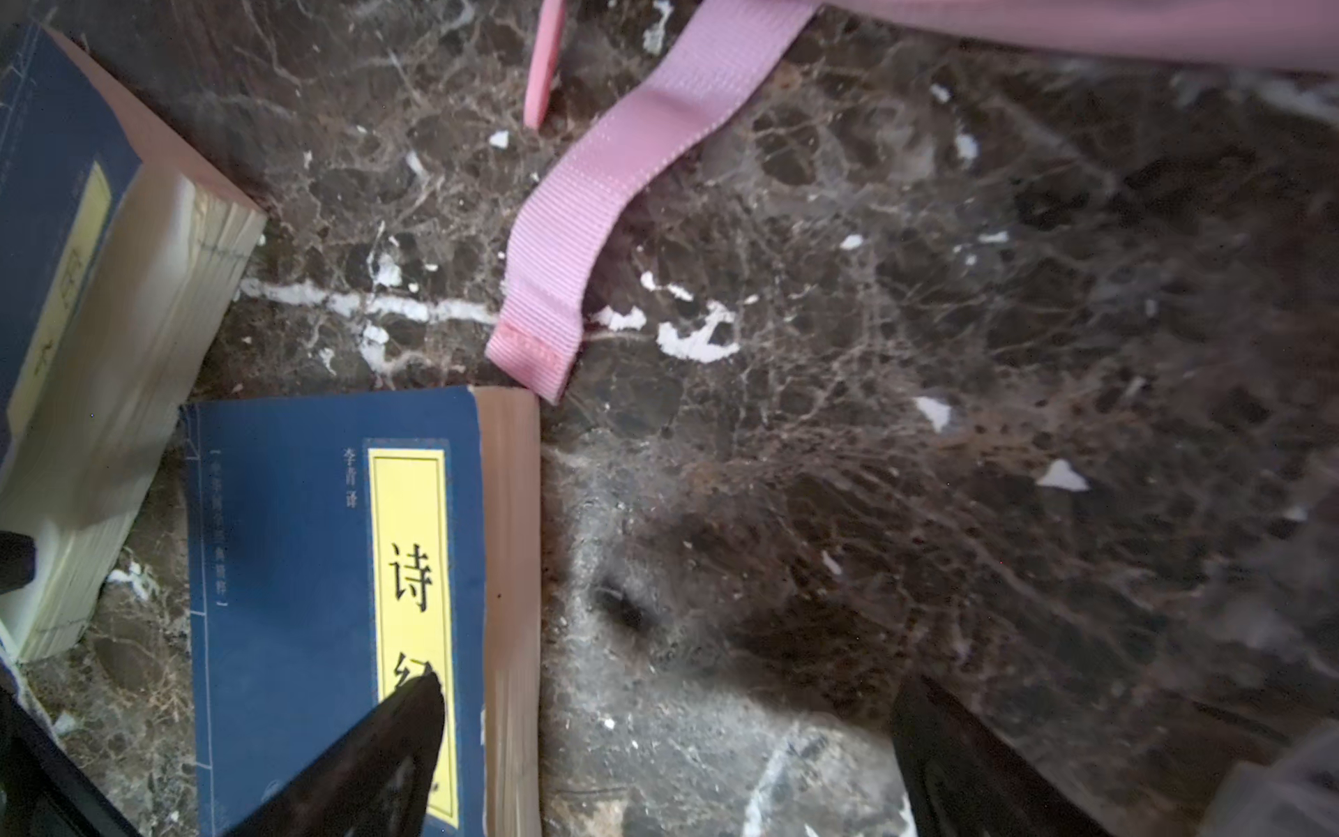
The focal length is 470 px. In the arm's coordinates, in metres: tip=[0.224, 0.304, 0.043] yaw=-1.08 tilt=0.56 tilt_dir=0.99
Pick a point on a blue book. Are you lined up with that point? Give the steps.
Blue book: at (326, 579)
Going straight down, the gripper lands at: (691, 642)
Gap right in the image ~ -0.108 m
Gap up in the image ~ 0.011 m
Image right, in the arm's axes = (cos(yaw), sin(yaw)) = (cos(-1.08), sin(-1.08)) = (0.471, -0.882)
Image up, in the arm's axes = (-sin(yaw), cos(yaw)) = (0.882, 0.471)
Move = gap right * image right + gap up * image up = -0.108 * (0.471, -0.882) + 0.011 * (0.882, 0.471) = (-0.041, 0.100) m
Goal = tip + move = (0.224, 0.304) + (-0.041, 0.100) = (0.183, 0.404) m
Distance to move = sqrt((-0.041)**2 + 0.100**2) = 0.108 m
Lined up (within 0.02 m)? 0.108 >= 0.02, so no
